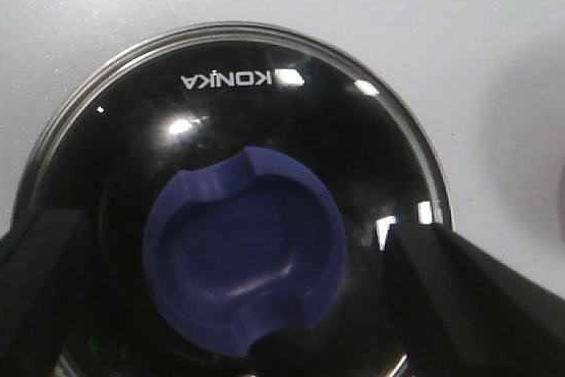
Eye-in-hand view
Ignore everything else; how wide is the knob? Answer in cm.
5.7

